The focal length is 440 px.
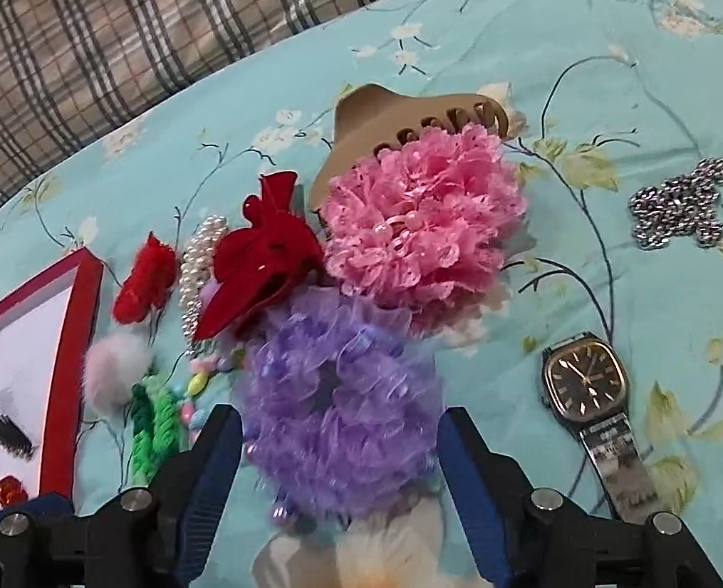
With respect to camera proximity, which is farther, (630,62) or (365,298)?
(630,62)

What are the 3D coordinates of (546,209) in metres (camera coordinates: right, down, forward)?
(0.081, -0.037, 0.178)

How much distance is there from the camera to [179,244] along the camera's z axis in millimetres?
287

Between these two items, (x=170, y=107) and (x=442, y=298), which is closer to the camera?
(x=442, y=298)

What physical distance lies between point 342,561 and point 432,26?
1.141 ft

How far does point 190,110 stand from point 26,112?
0.232 meters

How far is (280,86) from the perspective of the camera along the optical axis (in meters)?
0.334

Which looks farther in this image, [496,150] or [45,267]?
[45,267]

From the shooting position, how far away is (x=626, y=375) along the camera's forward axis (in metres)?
0.130

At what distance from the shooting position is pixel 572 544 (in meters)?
0.062

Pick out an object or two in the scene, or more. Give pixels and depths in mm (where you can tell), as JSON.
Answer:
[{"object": "wristwatch", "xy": [588, 375], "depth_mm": 137}, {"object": "silver chain", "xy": [677, 205]}, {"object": "purple lace scrunchie", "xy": [340, 383]}, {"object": "pink lace scrunchie", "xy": [424, 226]}]

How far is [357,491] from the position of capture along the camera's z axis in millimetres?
127

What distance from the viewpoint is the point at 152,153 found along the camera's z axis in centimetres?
37.0

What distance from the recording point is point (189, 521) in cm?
7.0

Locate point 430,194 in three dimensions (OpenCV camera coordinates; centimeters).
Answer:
(2.7, -3.8, 16.5)

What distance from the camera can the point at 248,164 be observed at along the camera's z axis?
11.48 inches

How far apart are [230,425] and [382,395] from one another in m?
0.046

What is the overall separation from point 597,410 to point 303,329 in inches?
4.04
